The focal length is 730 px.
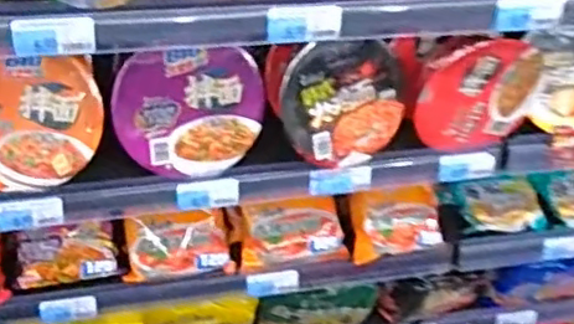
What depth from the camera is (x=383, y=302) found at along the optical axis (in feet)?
4.291

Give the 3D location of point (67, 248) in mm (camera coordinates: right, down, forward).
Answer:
(-311, 123, 1009)

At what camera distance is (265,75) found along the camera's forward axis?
0.930 m

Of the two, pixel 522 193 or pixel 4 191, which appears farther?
pixel 522 193

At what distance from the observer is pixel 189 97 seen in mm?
884

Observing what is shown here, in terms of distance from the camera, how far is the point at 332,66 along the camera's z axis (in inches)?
35.62

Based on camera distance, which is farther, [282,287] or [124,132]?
[282,287]

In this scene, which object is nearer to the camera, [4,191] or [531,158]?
[4,191]

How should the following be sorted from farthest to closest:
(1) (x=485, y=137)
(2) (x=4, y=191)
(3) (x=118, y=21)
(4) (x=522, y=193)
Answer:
(4) (x=522, y=193) → (1) (x=485, y=137) → (2) (x=4, y=191) → (3) (x=118, y=21)

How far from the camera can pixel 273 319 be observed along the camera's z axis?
1245 millimetres

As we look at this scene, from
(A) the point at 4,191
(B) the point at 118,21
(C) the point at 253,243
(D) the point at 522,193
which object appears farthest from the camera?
(D) the point at 522,193

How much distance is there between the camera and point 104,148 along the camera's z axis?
87.3 cm

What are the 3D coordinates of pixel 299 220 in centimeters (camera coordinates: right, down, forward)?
(1.8, 8.9, 111.2)

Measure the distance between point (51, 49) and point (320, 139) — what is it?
0.364 metres

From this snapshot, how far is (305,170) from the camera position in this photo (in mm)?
941

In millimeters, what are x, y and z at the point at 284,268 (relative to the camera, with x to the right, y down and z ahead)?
(-5, 164, 1120)

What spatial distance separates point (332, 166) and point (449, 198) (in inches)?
13.86

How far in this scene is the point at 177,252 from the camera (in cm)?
105.7

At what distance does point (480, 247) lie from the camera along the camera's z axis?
1196mm

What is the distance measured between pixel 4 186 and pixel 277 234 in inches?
16.45

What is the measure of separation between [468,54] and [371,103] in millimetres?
130

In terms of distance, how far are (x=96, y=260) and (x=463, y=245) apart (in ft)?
1.887

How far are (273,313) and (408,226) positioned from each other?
28.1 centimetres
